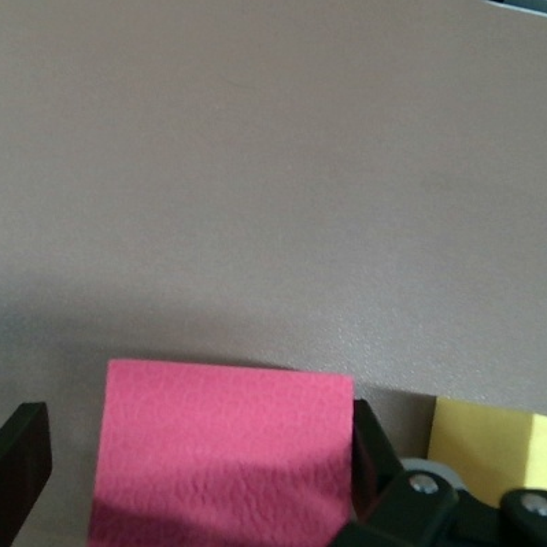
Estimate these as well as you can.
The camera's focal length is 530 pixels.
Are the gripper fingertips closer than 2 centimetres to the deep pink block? no
